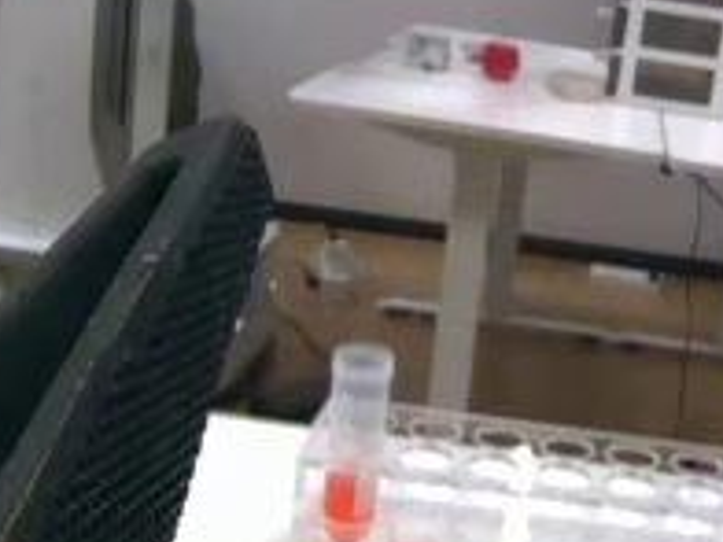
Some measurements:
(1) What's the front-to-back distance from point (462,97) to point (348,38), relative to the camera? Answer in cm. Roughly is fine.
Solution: 157 centimetres.
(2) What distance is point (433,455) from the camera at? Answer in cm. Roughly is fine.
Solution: 69 centimetres.
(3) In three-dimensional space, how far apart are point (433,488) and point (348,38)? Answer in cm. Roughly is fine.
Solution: 304 centimetres.
